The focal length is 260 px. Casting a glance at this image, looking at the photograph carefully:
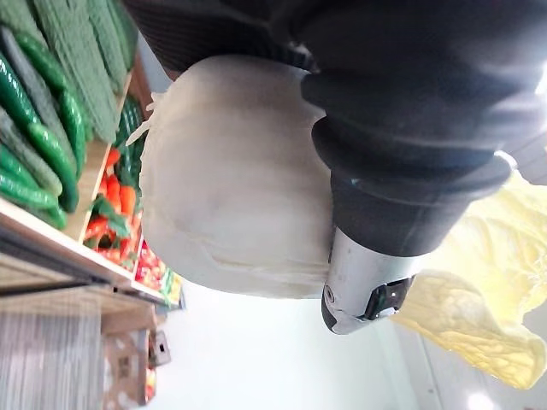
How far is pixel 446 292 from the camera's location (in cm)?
11.5

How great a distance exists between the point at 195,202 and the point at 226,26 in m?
0.055

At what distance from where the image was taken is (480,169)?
0.201 feet

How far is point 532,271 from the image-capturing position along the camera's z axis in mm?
132

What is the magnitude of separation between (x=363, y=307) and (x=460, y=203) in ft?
0.155

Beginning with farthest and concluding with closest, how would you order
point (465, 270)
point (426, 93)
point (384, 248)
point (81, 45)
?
point (81, 45), point (465, 270), point (384, 248), point (426, 93)

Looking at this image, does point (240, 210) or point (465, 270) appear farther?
point (465, 270)

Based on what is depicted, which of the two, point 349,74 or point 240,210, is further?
point 240,210

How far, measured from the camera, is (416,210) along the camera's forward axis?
6.6 cm

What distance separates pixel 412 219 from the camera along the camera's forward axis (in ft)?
0.222

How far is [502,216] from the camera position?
134 millimetres

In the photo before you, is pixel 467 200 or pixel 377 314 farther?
pixel 377 314

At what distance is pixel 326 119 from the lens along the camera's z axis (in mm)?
69

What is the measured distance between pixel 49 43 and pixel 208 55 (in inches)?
16.63

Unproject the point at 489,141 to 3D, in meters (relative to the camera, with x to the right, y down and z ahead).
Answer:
(0.047, -0.016, 0.058)

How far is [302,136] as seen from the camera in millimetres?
85

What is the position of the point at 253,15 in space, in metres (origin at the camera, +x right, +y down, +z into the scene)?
(-0.007, -0.048, 0.063)

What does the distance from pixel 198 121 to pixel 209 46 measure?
0.026 meters

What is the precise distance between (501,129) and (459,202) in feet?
0.061

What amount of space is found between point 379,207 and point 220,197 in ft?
0.169

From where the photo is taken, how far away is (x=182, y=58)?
93 millimetres

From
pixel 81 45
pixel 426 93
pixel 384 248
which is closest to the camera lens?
pixel 426 93

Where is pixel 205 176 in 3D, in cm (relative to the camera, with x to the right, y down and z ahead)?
(-2.6, -1.2, 8.8)
